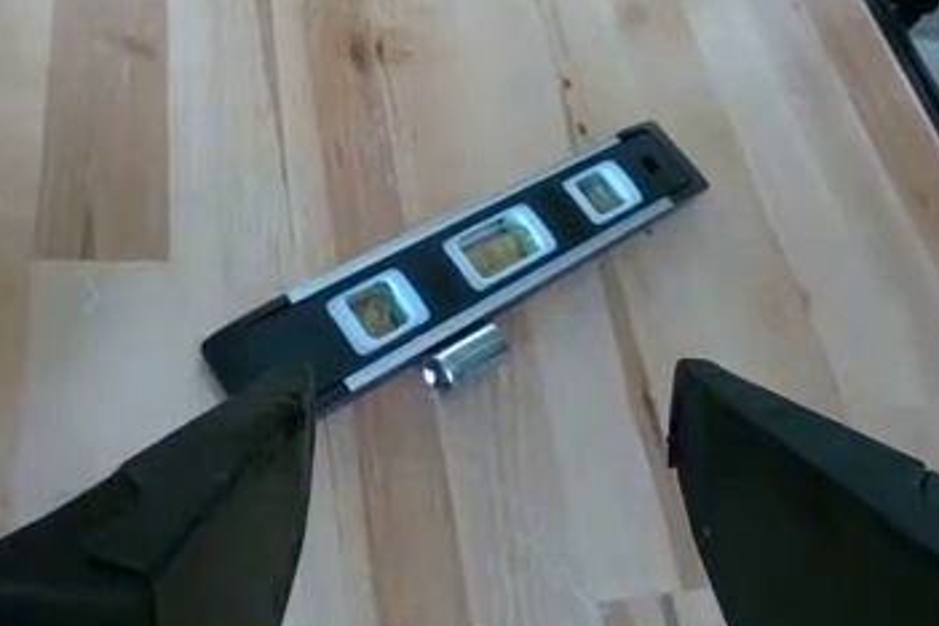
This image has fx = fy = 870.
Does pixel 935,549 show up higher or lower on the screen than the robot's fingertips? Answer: Lower
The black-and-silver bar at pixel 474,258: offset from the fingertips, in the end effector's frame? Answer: 7 mm to the right, 57 mm down, 204 mm forward
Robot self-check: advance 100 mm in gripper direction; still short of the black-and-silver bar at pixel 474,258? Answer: Yes
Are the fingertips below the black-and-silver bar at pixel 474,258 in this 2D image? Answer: Yes
